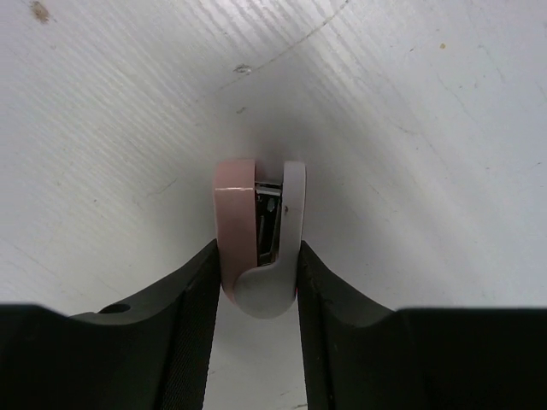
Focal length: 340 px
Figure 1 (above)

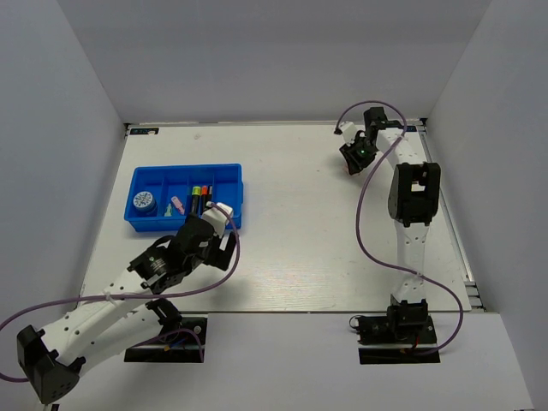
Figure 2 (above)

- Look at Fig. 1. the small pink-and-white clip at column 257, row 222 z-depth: 13.2 centimetres
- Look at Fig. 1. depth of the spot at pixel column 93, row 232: 15.3 centimetres
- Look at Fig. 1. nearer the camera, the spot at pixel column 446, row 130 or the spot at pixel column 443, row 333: the spot at pixel column 443, row 333
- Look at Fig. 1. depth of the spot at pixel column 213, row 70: 12.5 centimetres
